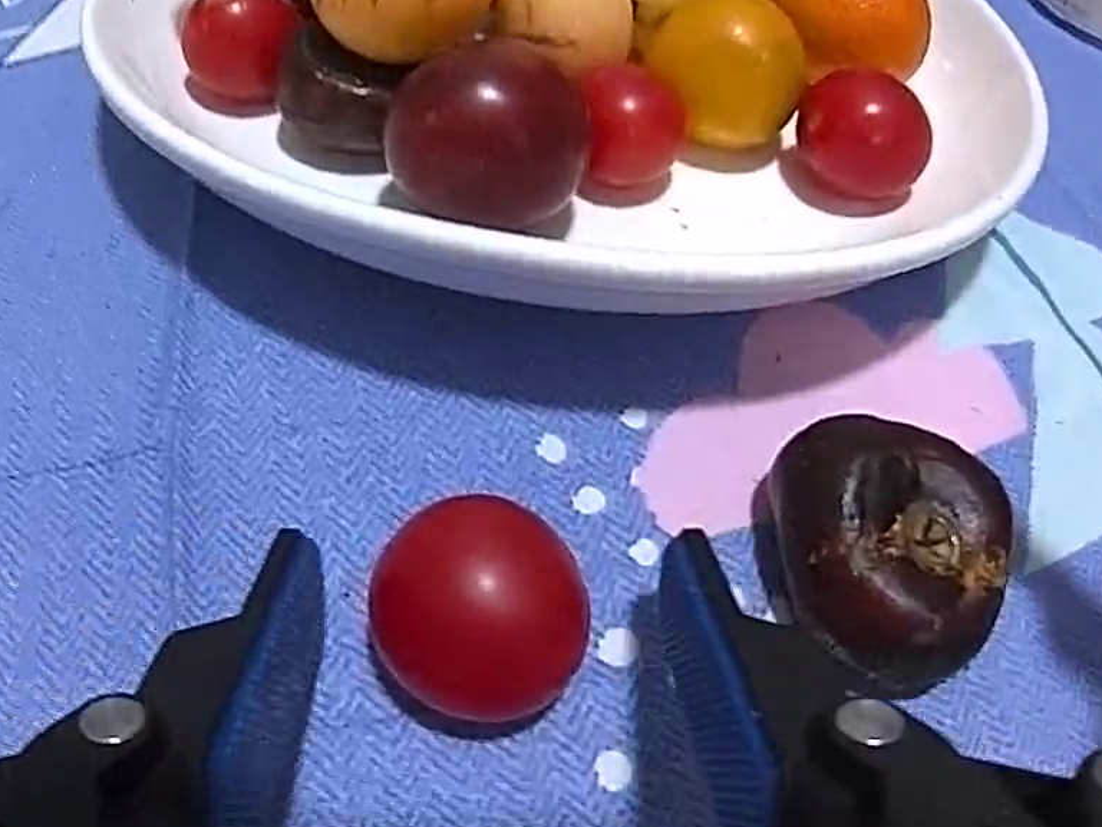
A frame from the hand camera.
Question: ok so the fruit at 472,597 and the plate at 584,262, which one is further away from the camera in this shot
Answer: The plate.

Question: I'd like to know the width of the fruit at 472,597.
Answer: Approximately 2.9 centimeters.

